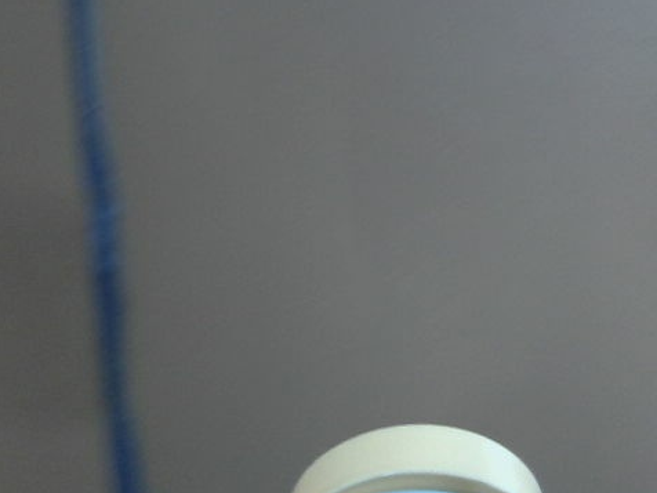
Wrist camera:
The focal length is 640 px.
Distance of pixel (338, 62) from the lens?
a: 24.7 centimeters b: 40.6 centimeters c: 66.8 centimeters d: 109.8 centimeters
a

I need the actual distance from pixel (431, 31) to pixel (360, 97), not the on-screen one.
a: 4.3 centimeters b: 12.0 centimeters c: 7.2 centimeters
a

Which has more distance from the camera: pixel (464, 470) or pixel (177, 58)?
a: pixel (177, 58) b: pixel (464, 470)
a

What is the direct line distance between pixel (652, 428) and pixel (177, 58)?
a: 21.6 centimeters b: 43.9 centimeters c: 30.8 centimeters
c

Checking: how far is pixel (431, 31) from my camera right now?
a: 45.2 centimeters b: 26.0 centimeters
b

Q: distance between pixel (83, 100) and pixel (464, 470)?
a: 31.0 centimeters b: 16.8 centimeters
b

Depth of pixel (360, 97) from the viewer?
a: 36.4 centimeters b: 25.3 centimeters c: 12.2 centimeters d: 17.5 centimeters
b

I want to know how far pixel (652, 428) is from the camera.
a: 11.1 centimeters b: 34.5 centimeters c: 19.6 centimeters d: 60.8 centimeters
b

